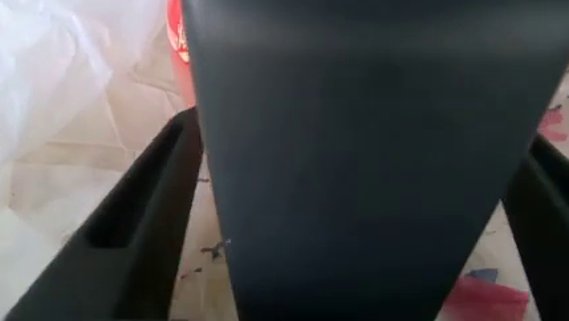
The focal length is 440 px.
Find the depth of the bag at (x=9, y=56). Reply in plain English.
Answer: Estimated at 12.7 cm.
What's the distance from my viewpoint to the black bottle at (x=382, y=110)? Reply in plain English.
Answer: About 5.2 cm from the camera.
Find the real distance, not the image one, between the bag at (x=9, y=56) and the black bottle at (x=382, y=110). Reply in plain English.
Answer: I get 11.8 cm.
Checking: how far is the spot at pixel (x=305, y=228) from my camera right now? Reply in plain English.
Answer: It's roughly 6.7 cm from the lens.
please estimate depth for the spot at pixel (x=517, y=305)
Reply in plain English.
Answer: Somewhere near 11.8 cm.
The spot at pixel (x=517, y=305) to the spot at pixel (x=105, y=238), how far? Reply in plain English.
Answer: Best guess: 10.5 cm.
